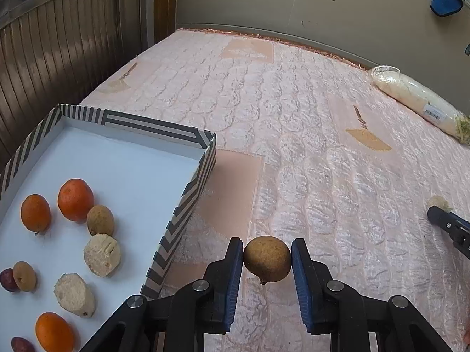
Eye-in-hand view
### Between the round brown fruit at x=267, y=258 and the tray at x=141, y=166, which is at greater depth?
The tray.

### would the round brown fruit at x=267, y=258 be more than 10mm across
yes

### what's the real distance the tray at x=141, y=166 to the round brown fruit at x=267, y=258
approx 5.6in

